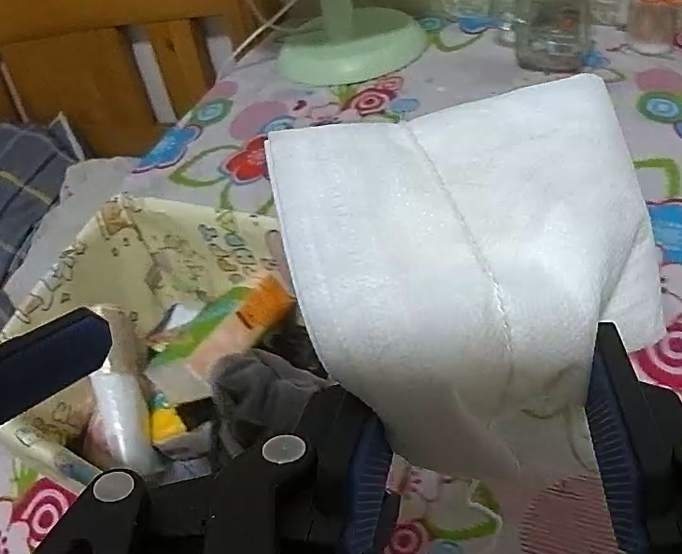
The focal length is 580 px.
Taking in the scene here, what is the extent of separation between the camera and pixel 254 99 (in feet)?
1.93

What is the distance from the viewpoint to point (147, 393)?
310 mm

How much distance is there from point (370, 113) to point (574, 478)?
37.9 centimetres

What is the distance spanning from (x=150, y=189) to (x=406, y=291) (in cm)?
45.9

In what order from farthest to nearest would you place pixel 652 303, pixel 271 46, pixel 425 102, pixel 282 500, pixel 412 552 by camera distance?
pixel 271 46 > pixel 425 102 > pixel 412 552 > pixel 652 303 > pixel 282 500

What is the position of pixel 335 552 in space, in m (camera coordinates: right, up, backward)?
(-0.003, -0.038, -0.074)

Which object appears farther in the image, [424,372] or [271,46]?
[271,46]

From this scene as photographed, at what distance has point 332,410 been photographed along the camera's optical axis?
0.10 metres

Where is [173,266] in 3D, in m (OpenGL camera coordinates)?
(-0.105, 0.004, -0.349)

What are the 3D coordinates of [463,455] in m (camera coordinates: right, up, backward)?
(0.020, -0.032, -0.098)

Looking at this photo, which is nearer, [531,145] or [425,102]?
[531,145]

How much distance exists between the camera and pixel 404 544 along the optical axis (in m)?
0.26

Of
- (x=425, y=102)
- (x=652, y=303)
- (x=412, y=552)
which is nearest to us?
(x=652, y=303)

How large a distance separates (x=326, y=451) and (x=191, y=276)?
27.5 centimetres

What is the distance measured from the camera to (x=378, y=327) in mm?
97

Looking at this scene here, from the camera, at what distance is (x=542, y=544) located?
0.794 feet

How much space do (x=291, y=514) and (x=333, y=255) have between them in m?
0.05

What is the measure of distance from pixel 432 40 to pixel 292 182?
1.880ft

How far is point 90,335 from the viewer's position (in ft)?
0.50

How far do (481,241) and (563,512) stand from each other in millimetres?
207

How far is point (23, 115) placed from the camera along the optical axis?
3.572 ft

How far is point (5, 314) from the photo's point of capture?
0.82 m

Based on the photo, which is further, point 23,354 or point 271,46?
point 271,46
